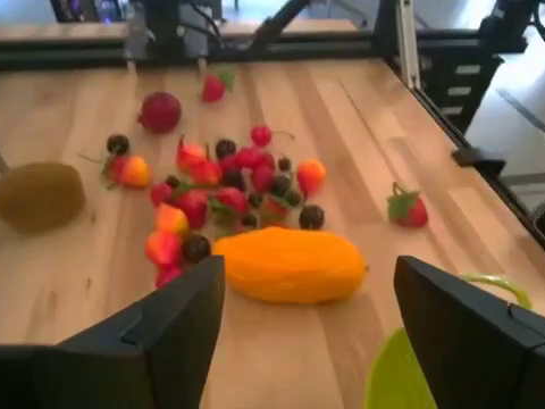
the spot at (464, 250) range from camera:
33.7 cm
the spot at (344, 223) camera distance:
35.8 cm
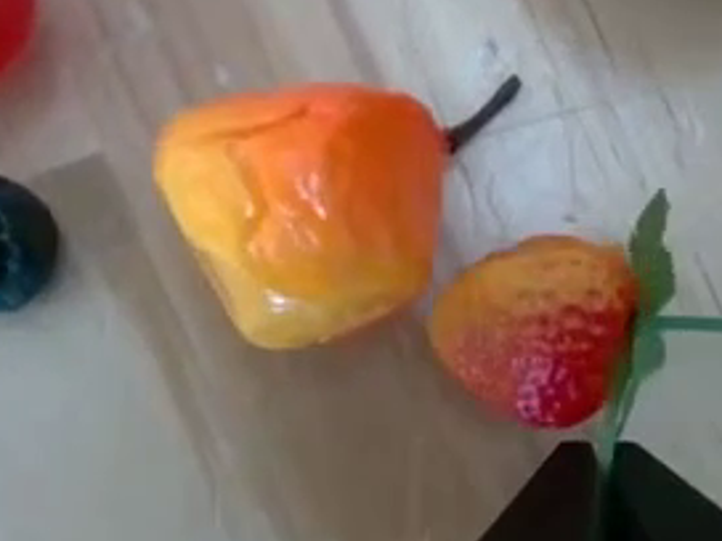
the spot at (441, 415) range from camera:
11.2 cm
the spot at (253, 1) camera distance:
11.8 cm
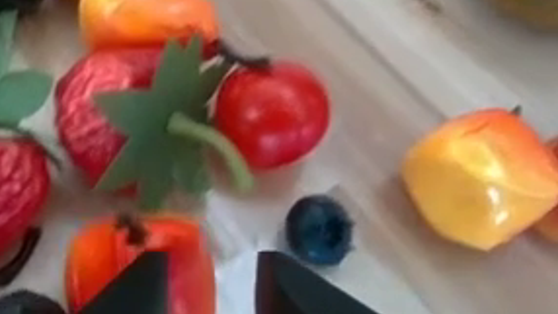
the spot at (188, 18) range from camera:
14.2 cm
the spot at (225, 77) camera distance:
14.5 cm
